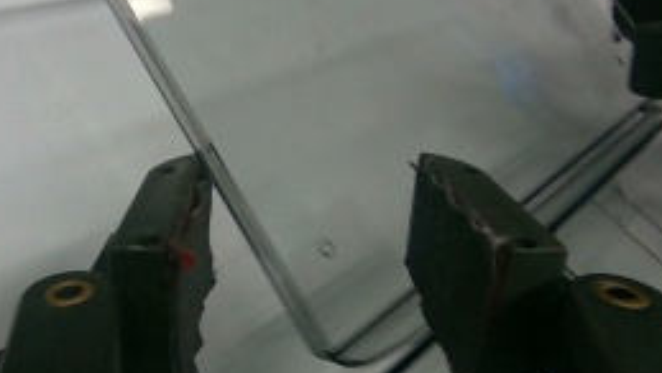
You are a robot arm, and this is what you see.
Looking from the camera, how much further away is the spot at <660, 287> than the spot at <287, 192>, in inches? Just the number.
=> 1.5
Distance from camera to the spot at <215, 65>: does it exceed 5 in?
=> Yes
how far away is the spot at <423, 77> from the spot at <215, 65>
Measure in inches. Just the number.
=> 3.5
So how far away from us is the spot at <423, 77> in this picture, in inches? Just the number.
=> 9.2
